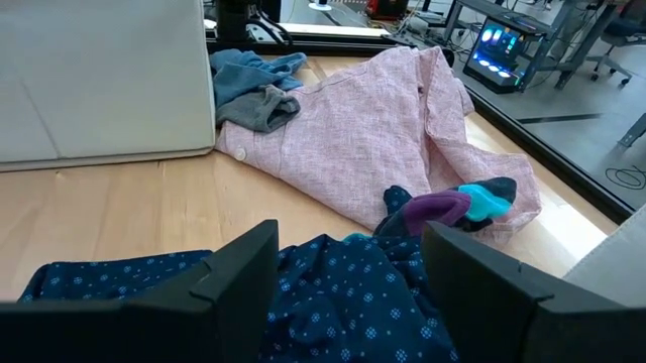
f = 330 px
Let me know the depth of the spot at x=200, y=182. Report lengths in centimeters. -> 32.6 centimeters
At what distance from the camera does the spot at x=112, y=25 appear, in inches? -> 10.0 inches
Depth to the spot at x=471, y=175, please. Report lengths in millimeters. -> 348 millimeters
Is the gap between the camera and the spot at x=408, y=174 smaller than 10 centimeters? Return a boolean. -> false
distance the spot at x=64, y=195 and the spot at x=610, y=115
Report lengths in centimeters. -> 401.0 centimeters
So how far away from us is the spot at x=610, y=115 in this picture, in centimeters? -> 298.0 centimeters
